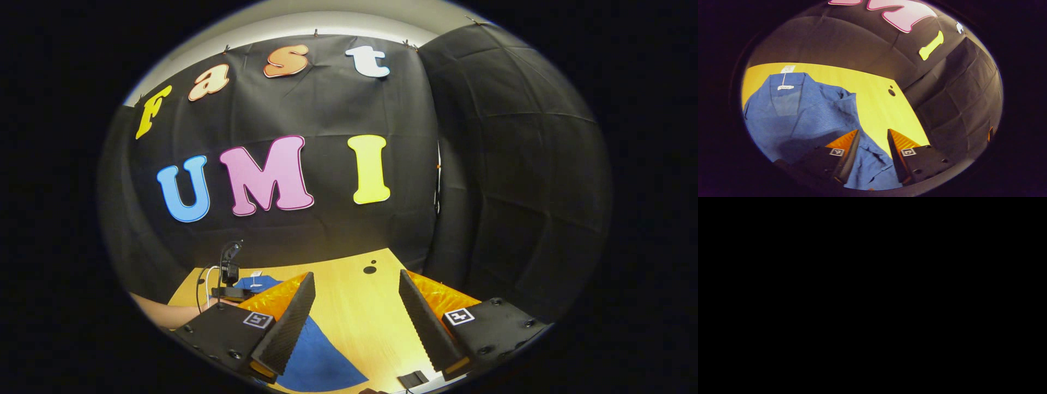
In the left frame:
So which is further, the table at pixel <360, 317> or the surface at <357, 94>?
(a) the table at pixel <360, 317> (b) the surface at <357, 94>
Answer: b
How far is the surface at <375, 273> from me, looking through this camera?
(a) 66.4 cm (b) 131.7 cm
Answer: a
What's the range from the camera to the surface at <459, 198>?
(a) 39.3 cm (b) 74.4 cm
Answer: b
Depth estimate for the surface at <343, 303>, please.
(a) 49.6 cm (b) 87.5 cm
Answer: a
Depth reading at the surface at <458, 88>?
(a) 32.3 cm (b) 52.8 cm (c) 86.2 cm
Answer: b
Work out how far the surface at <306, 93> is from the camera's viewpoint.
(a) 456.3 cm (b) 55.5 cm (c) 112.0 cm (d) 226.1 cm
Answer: b
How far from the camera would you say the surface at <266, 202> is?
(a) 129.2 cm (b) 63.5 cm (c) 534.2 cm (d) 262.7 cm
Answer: b
